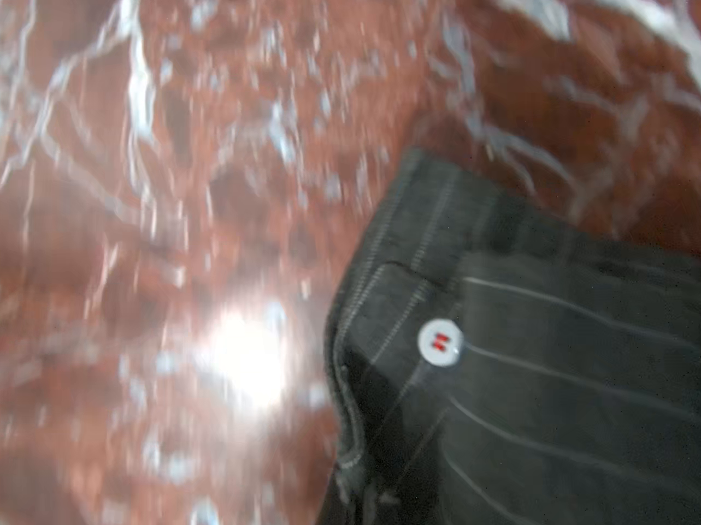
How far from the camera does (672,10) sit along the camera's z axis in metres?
0.10

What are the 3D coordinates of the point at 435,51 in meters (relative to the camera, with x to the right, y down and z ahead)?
(0.023, -0.054, 0.102)

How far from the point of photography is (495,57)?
0.10 meters

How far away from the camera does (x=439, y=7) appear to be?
102 mm

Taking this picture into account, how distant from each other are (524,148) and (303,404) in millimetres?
90

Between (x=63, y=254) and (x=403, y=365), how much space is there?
0.338 ft

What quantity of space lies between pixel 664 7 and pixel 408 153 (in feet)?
0.25

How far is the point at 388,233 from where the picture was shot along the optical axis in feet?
0.33

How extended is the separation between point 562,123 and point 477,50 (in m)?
0.03

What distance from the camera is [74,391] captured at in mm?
109

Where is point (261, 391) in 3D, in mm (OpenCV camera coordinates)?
(-25, 35, 106)

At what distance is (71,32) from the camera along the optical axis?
10.9 cm

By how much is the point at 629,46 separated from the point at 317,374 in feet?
0.39

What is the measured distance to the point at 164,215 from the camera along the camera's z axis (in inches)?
4.22

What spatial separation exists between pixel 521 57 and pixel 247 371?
112 mm

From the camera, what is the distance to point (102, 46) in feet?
0.35

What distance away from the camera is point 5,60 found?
0.361 feet

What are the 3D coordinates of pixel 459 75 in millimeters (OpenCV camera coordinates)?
(30, -48, 101)
